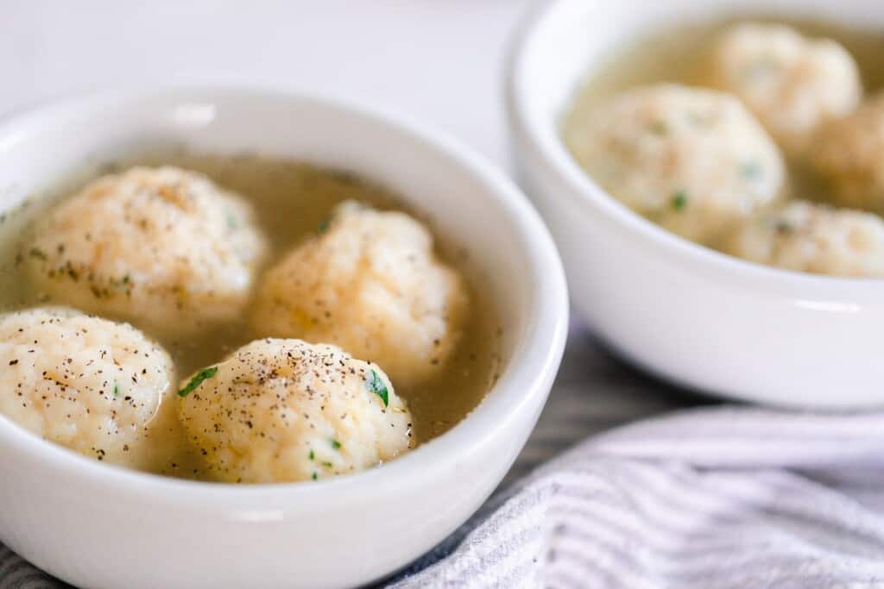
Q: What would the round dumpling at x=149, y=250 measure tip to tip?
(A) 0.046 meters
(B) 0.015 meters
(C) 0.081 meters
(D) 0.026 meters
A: (A) 0.046 meters
